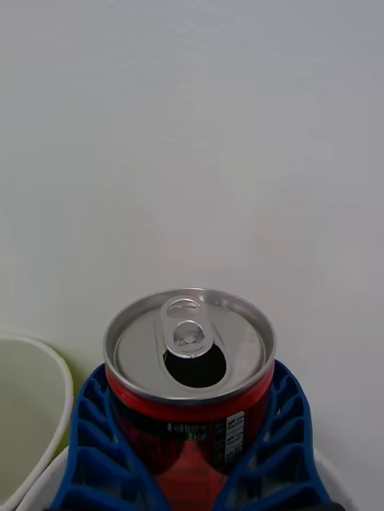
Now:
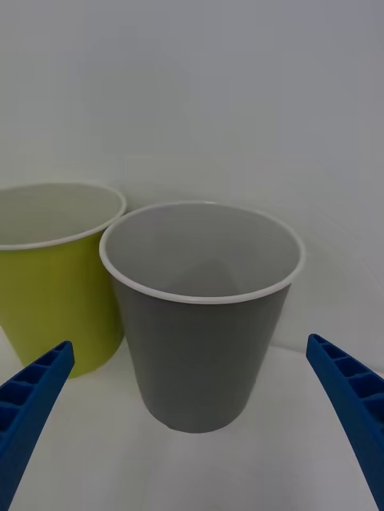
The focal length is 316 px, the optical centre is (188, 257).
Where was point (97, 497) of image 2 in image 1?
out of view
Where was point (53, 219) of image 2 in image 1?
out of view
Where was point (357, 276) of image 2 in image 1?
out of view
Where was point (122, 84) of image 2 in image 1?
[55, 221]
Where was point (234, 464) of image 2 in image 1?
out of view
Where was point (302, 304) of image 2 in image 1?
out of view
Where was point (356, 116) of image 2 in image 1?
out of view
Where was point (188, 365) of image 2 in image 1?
out of view
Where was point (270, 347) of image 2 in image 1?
out of view
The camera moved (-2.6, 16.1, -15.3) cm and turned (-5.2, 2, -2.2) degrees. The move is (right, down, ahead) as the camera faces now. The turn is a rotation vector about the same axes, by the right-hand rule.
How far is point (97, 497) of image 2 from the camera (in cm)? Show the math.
Same point in image 1: out of view, so can't triangulate
Estimated depth ≈ 31.9 cm
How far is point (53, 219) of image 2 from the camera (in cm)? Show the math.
Same point in image 1: out of view, so can't triangulate
Estimated depth ≈ 47.4 cm
